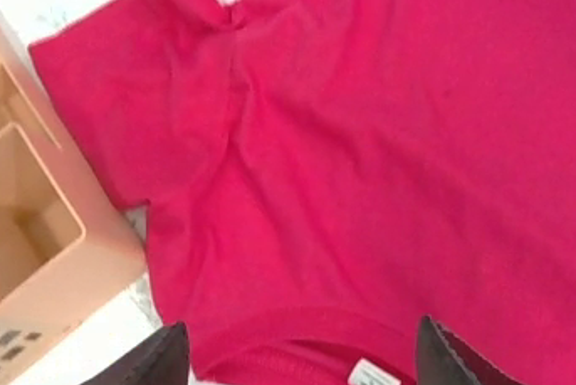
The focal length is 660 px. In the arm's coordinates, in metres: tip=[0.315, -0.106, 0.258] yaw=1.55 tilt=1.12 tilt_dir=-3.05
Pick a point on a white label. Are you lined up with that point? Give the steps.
White label: at (370, 379)
Where the gripper would land if it went straight down: (398, 378)
Offset right in the image ≈ -0.016 m
Offset up in the image ≈ 0.001 m
Image right, in the arm's axes = (cos(yaw), sin(yaw)) = (cos(1.55), sin(1.55)) = (0.021, 1.000)
Image up, in the arm's axes = (-sin(yaw), cos(yaw)) = (-1.000, 0.021)
Move = offset right · image right + offset up · image up = -0.016 · (0.021, 1.000) + 0.001 · (-1.000, 0.021) = (-0.001, -0.016) m
Goal = tip + move = (0.315, -0.106) + (-0.001, -0.016) = (0.314, -0.122) m
Length of the move = √((-0.001)² + (-0.016)²) = 0.016 m
Lined up (within 0.02 m)? 0.016 < 0.02, so yes
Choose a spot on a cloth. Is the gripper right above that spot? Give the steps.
Cloth: at (511, 96)
Where the gripper would land if it went straight down: (398, 378)
Offset right in the image ≈ 0.074 m
Offset up in the image ≈ 0.168 m
Image right, in the arm's axes = (cos(yaw), sin(yaw)) = (cos(1.55), sin(1.55)) = (0.021, 1.000)
Image up, in the arm's axes = (-sin(yaw), cos(yaw)) = (-1.000, 0.021)
Move = offset right · image right + offset up · image up = 0.074 · (0.021, 1.000) + 0.168 · (-1.000, 0.021) = (-0.166, 0.078) m
Goal = tip + move = (0.315, -0.106) + (-0.166, 0.078) = (0.149, -0.028) m
Length of the move = √((-0.166)² + 0.078²) = 0.183 m
Lined up (within 0.02 m)? 0.183 ≥ 0.02, so no
